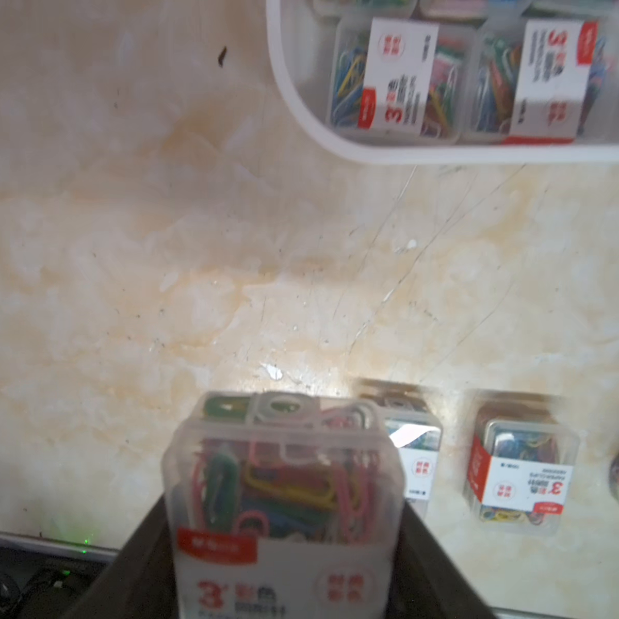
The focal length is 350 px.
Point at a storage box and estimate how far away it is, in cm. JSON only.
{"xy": [316, 555], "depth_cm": 7.4}
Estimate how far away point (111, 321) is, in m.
0.239
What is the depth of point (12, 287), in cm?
23.9
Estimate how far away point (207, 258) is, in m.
0.226
